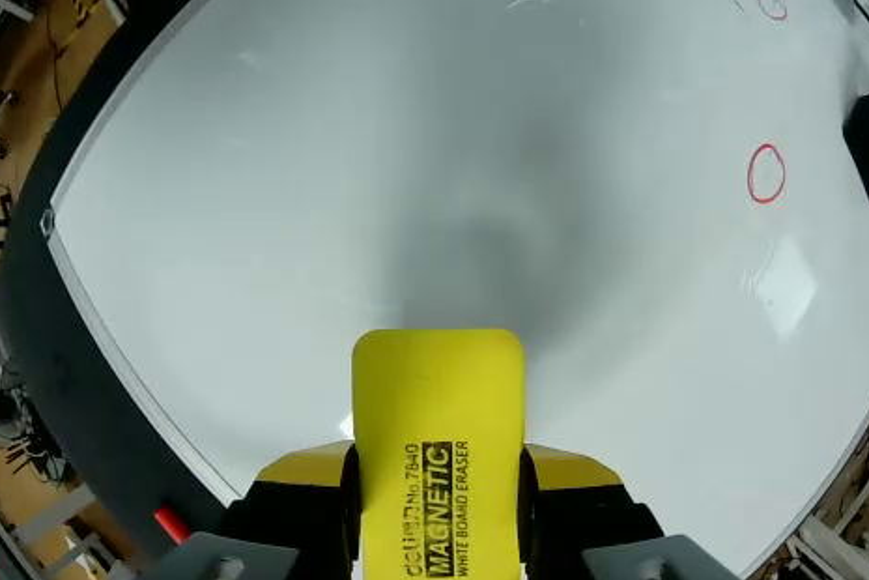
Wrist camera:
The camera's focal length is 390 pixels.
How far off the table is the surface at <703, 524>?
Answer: ~0.0 centimeters
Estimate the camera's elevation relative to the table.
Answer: ~17.0 centimeters
